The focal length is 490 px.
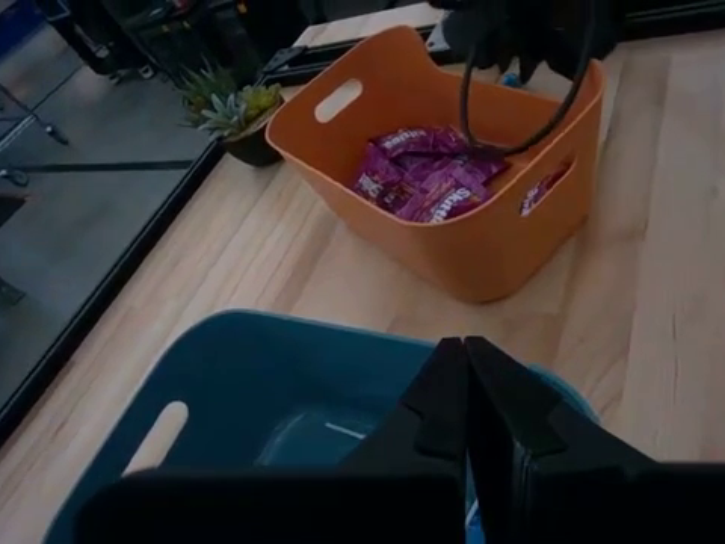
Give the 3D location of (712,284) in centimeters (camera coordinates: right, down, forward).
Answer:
(24.2, 0.9, 31.4)

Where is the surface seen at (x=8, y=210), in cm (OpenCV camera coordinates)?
(-214.3, -37.1, 318.2)

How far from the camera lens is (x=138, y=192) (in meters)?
2.710

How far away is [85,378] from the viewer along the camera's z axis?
552mm

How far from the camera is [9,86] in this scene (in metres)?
3.959

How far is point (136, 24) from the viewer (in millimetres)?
2911

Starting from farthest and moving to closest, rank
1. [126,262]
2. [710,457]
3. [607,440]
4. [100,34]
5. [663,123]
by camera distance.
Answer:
[100,34]
[126,262]
[663,123]
[710,457]
[607,440]

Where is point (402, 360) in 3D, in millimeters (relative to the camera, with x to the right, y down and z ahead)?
(22, 49, 267)

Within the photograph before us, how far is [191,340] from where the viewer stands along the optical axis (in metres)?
0.336

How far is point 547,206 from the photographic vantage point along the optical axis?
32.8cm

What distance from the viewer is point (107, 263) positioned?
7.826ft

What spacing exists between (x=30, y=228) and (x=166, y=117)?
3.311ft

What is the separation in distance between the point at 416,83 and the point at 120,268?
0.422 meters

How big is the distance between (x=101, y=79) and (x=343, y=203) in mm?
4545

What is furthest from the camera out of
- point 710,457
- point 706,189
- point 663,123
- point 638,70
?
point 638,70

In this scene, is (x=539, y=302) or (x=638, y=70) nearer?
(x=539, y=302)

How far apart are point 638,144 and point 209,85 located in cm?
48.8

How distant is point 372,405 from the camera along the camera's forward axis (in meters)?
0.347

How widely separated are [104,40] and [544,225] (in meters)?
4.145

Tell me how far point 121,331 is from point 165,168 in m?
2.383

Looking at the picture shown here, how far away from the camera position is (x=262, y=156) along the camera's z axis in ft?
2.101

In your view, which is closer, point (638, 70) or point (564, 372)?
point (564, 372)

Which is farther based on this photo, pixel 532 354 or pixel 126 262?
pixel 126 262
